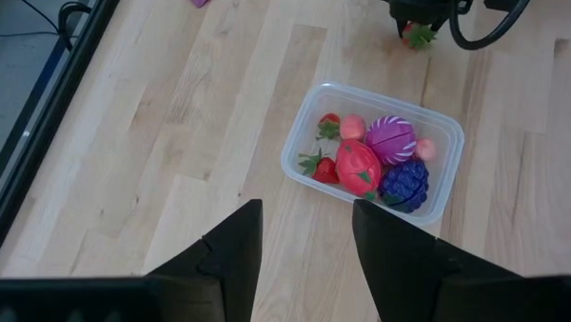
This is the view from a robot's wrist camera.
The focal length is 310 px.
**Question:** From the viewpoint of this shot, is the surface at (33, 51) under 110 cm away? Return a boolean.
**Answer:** False

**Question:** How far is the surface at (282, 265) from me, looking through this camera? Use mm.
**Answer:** 355 mm.

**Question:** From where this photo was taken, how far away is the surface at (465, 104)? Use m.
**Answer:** 0.378 m.

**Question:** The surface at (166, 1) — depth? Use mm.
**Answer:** 482 mm.

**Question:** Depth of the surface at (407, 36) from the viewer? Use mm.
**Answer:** 395 mm.

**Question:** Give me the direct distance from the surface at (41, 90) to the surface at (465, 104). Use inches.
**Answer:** 74.6 in.

